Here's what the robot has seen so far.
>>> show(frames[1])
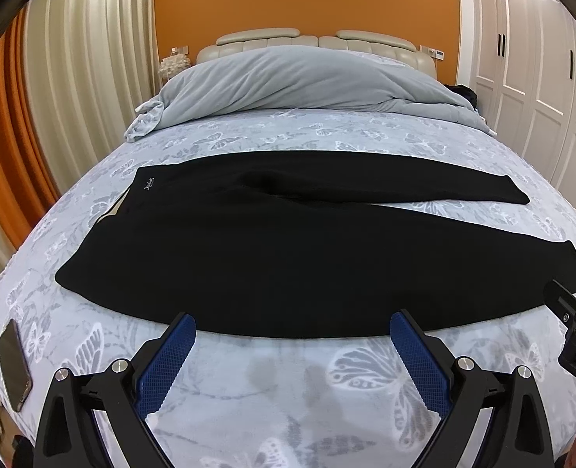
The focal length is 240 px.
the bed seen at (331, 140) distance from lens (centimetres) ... 57.0
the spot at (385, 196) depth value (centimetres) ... 34.6
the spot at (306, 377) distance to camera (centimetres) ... 17.4
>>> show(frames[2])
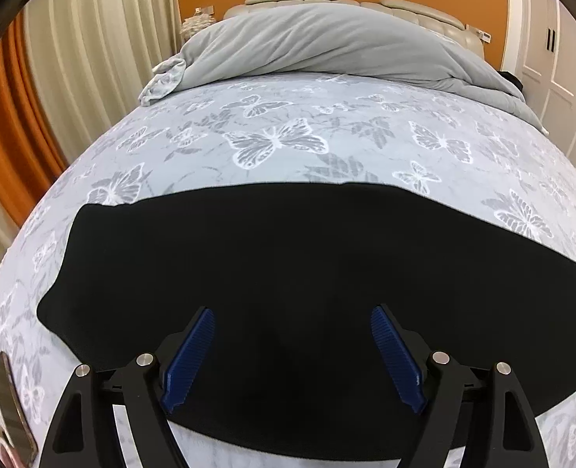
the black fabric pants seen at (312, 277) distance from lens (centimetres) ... 17.3
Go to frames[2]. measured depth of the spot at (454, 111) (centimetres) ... 48.8
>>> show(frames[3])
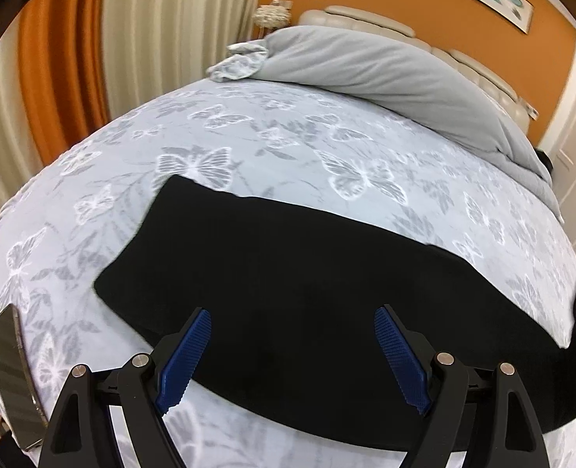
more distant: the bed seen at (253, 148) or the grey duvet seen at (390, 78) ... grey duvet
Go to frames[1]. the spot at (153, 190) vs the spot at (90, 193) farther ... spot at (90, 193)
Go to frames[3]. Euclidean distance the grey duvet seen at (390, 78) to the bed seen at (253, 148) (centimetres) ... 56.6
